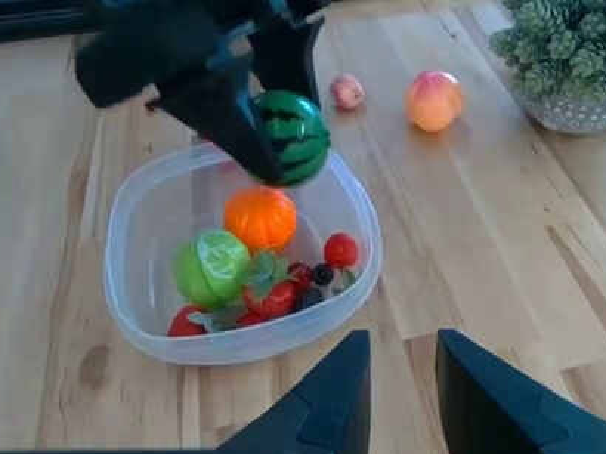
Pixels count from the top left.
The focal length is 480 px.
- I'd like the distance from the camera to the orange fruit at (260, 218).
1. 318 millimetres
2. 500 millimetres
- 1
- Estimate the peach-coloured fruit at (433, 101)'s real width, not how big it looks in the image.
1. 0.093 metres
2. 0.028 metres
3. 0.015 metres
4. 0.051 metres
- 4
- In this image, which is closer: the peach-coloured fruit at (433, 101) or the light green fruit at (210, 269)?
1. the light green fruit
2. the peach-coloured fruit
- 1
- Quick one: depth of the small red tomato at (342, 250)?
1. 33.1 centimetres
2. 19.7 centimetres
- 1
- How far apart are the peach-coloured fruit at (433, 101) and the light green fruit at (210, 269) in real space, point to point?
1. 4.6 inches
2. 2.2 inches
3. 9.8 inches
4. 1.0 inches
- 3
